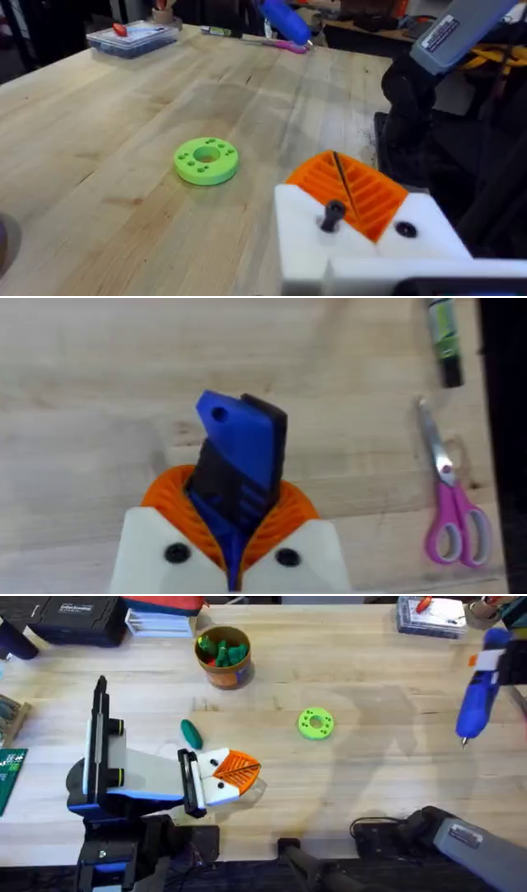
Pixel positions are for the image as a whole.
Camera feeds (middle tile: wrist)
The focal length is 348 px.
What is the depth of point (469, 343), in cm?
43.3
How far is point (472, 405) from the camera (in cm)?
42.5
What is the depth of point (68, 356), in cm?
36.2
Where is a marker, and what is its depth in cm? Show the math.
Pixel: (441, 336)
Opposite edges: (433, 343), (458, 341)
Size in the image = √((458 - 433)² + (343 - 341)²) = 25 px
Physical size ≈ 2.9 cm
Depth = focal length × physical size / size in the image = 348 × 2.9 / 25 = 40.4 cm
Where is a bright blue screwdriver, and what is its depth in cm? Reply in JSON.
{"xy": [240, 454], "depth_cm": 17.0}
